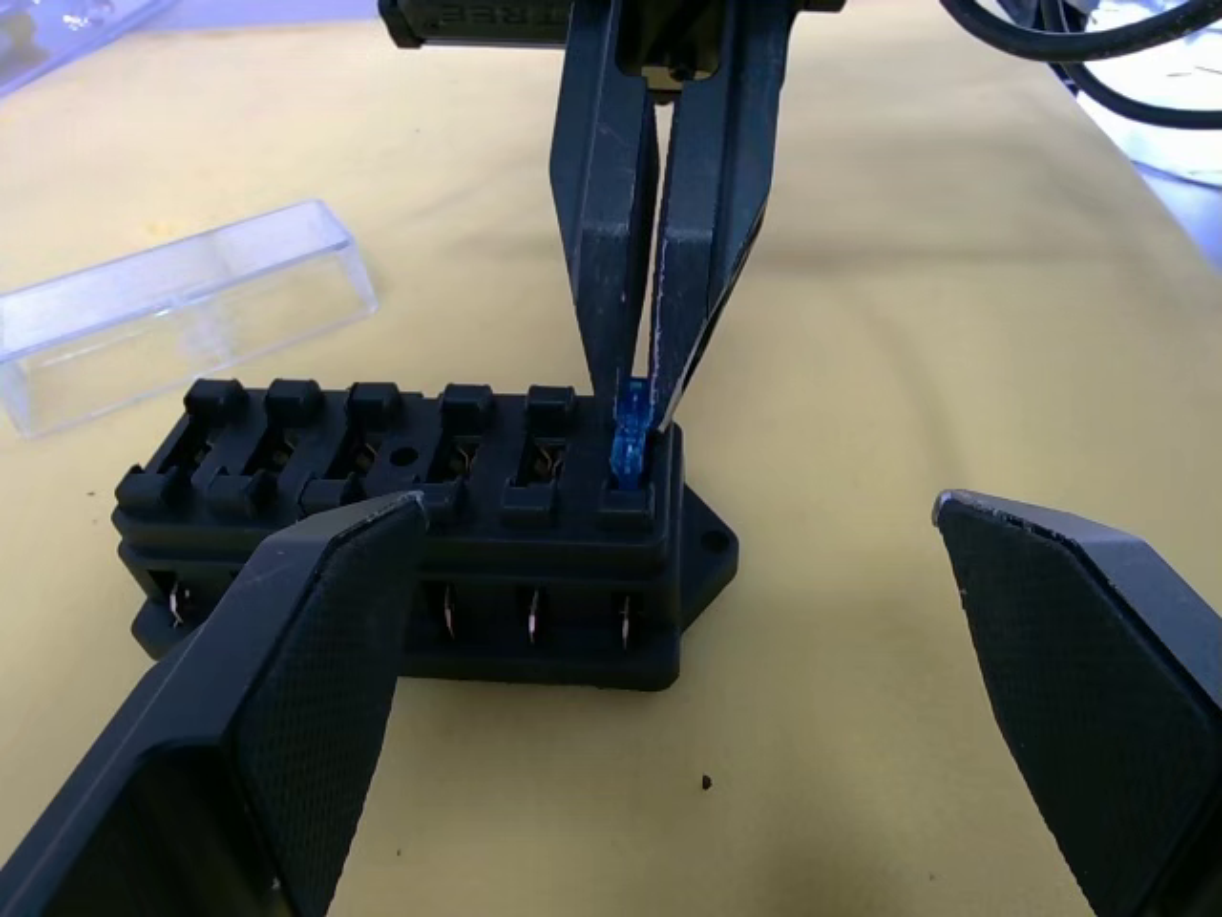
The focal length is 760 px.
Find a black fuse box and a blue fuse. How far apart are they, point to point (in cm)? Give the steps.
Black fuse box: pixel (562, 577), depth ≈ 11.6 cm
Blue fuse: pixel (634, 411), depth ≈ 11.9 cm
Gap across the image ≈ 2.8 cm
Depth gap = 11.9 - 11.6 = 0.3 cm
Total distance = √(gap across the image² + depth gap²) = √(2.8² + 0.3²) = 2.8 cm
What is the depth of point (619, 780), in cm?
11.3
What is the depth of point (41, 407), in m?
0.188
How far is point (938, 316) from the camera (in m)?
0.194
